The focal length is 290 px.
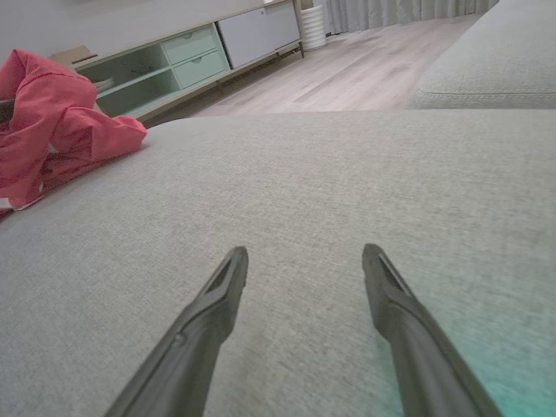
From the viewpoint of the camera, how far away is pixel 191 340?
0.070m

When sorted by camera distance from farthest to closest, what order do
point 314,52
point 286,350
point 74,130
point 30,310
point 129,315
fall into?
point 314,52, point 74,130, point 30,310, point 129,315, point 286,350

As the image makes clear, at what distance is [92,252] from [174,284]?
90 mm

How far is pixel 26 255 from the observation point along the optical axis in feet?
0.770

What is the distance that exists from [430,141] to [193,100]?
2.665m

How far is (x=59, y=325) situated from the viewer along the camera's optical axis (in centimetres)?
15.1

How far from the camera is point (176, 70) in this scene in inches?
78.01

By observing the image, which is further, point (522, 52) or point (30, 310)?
point (522, 52)

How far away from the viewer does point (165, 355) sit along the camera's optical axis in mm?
65

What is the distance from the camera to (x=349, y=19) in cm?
340.3

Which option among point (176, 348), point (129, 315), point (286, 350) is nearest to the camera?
point (176, 348)

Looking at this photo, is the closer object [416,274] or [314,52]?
[416,274]

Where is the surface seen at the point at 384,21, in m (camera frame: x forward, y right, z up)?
(3.173, 1.166, 2.048)

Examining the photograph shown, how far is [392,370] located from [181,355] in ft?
0.200

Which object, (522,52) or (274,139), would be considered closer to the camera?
(274,139)

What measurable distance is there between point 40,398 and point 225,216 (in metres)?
0.119

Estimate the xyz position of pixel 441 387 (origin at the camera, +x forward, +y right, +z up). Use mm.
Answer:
(53, 34, -37)

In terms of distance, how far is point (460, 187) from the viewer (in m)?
0.136

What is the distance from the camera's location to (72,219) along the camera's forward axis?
259 millimetres

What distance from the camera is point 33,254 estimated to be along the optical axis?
0.230m

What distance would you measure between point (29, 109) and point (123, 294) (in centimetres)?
27.2

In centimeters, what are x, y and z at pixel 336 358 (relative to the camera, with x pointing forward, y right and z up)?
(8.9, 1.9, -4.9)

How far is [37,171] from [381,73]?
1.840 meters
